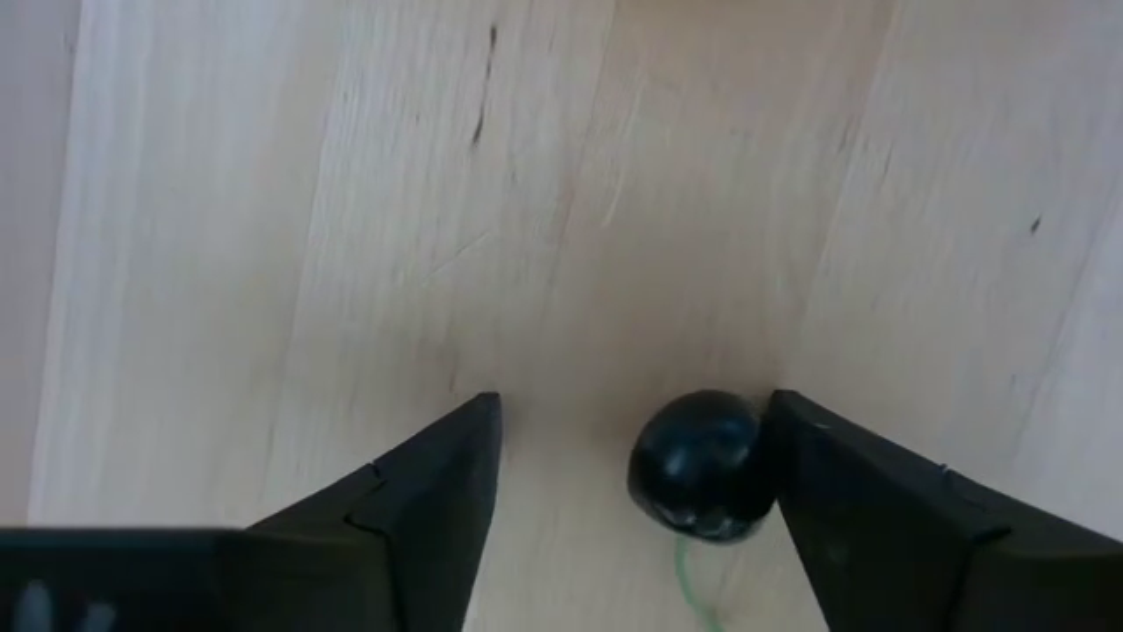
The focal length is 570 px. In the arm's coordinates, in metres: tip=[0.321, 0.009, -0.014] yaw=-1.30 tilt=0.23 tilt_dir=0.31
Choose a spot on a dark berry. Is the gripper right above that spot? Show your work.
Dark berry: pixel (697, 460)
Going straight down, the gripper lands at: (619, 421)
Gap right in the picture ≈ 0.010 m
Gap up in the picture ≈ 0.000 m
Picture right, in the arm's axes = (cos(yaw), sin(yaw)) = (cos(-1.30), sin(-1.30)) = (0.267, -0.964)
Picture up, in the arm's axes = (-sin(yaw), cos(yaw)) = (0.964, 0.267)
Move = gap right × picture right + gap up × picture up = 0.010 × (0.267, -0.964) + 0.000 × (0.964, 0.267) = (0.003, -0.010) m
Goal = tip + move = (0.321, 0.009) + (0.003, -0.010) = (0.324, -0.001) m
Length of the move = √(0.003² + (-0.010)²) = 0.010 m
Lined up (within 0.02 m)? 0.010 < 0.02, so yes
